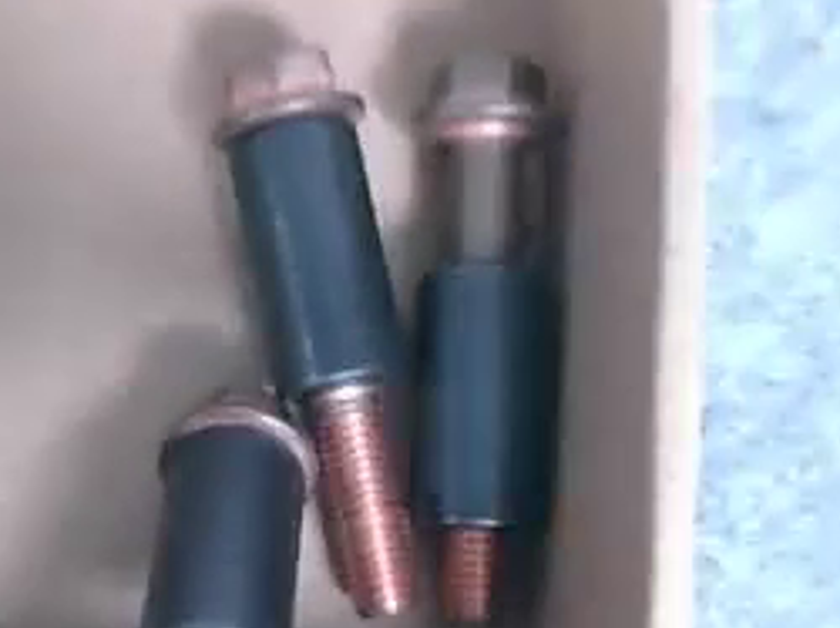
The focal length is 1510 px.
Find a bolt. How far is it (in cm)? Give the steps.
Pixel: (307, 219)
Opposite edges: (277, 53), (375, 615)
Apparent size = √((375 - 277)² + (615 - 53)²) = 570 px
True size ≈ 7.6 cm
Distance = focal length × true size / apparent size = 1510 × 7.6 / 570 = 20.1 cm
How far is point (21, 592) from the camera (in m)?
0.206
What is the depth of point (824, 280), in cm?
22.0
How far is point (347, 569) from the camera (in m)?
0.203
